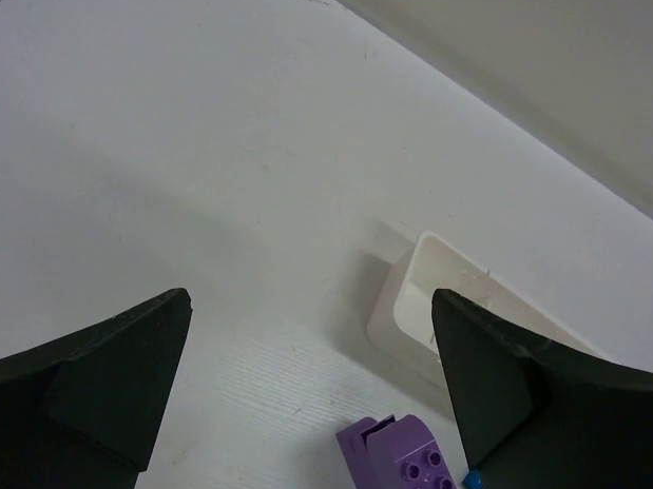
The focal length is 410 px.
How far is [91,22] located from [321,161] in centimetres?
23.1

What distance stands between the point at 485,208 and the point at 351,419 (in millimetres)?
301

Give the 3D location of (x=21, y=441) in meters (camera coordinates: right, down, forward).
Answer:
(-0.051, 0.033, 0.068)

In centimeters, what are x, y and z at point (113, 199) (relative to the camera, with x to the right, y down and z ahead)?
(-15.7, -3.3, 30.5)

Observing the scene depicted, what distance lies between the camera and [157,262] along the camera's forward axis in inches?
11.84

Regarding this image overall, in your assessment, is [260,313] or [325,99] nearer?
[260,313]

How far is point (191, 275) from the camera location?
307 millimetres

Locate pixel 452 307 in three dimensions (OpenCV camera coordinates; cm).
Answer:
(4.0, 2.0, 13.2)

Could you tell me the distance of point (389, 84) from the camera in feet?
1.65

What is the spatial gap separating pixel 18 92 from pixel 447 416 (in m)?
0.43

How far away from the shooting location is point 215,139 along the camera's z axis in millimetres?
364

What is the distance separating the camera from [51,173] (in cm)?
29.4

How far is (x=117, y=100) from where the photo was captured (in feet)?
1.11

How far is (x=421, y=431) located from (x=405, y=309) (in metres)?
0.14

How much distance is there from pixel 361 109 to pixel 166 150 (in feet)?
0.73

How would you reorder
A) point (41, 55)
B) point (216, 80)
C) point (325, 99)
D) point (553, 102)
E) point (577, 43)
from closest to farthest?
point (41, 55)
point (216, 80)
point (325, 99)
point (577, 43)
point (553, 102)

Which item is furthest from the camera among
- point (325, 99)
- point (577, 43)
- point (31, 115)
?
point (577, 43)

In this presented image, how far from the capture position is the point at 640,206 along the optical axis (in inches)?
26.57

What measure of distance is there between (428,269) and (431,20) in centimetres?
35.9

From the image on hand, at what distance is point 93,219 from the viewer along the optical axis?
0.29m

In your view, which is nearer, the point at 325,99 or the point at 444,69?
the point at 325,99

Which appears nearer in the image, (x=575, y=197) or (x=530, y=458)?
(x=530, y=458)

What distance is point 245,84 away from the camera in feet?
1.33
